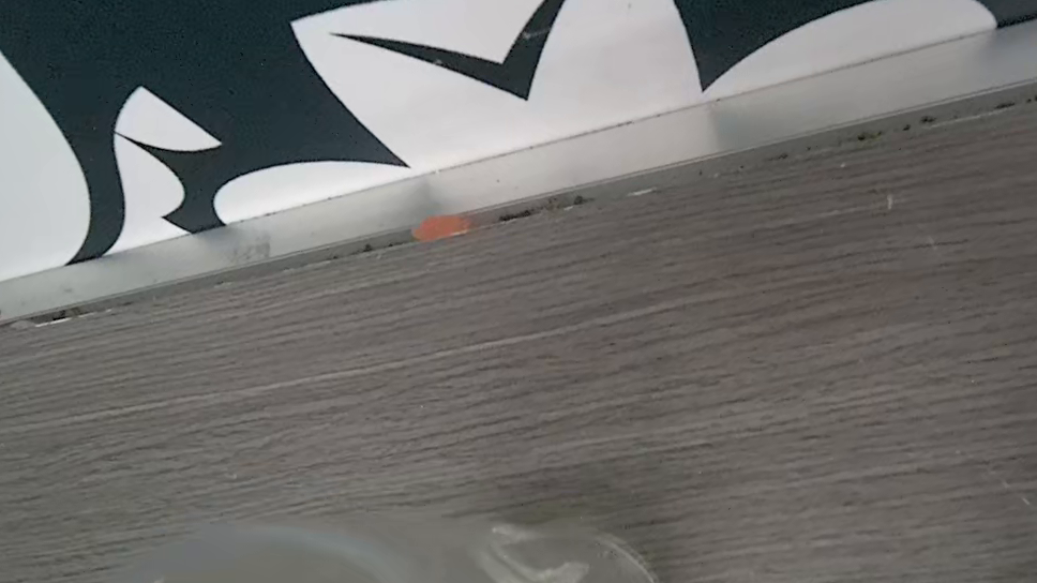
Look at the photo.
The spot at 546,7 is 6.0 centimeters above the work surface.
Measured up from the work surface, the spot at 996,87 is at 0.0 centimeters.
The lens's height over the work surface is 22.0 centimeters.
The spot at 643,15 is 4.8 centimeters above the work surface.
